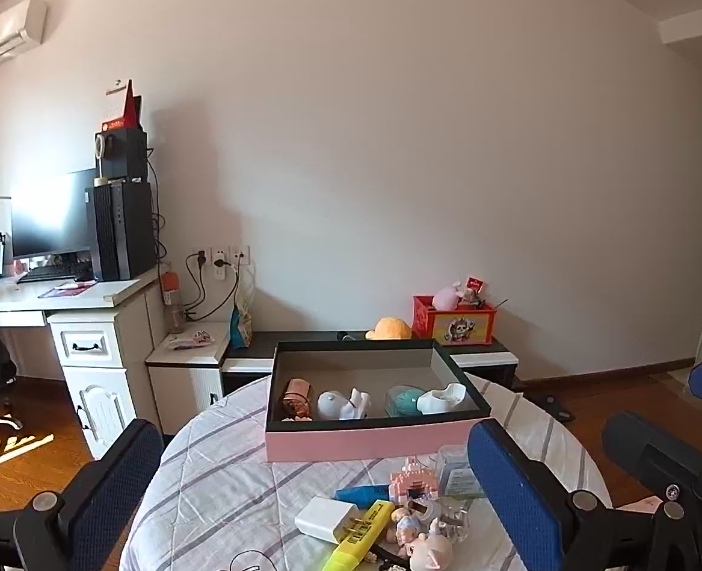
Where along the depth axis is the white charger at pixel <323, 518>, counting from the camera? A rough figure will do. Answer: The camera is 0.29 metres from the white charger at pixel <323, 518>.
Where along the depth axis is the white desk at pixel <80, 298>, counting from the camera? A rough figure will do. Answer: The camera is 0.99 metres from the white desk at pixel <80, 298>.
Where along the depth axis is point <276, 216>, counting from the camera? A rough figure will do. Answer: The camera is 1.54 metres from point <276, 216>.
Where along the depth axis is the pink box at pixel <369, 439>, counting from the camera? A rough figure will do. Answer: The camera is 0.41 metres from the pink box at pixel <369, 439>.
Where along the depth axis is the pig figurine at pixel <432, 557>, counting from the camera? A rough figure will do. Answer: The camera is 0.23 metres from the pig figurine at pixel <432, 557>.
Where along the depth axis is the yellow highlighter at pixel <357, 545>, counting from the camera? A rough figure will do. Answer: The camera is 0.26 metres from the yellow highlighter at pixel <357, 545>.
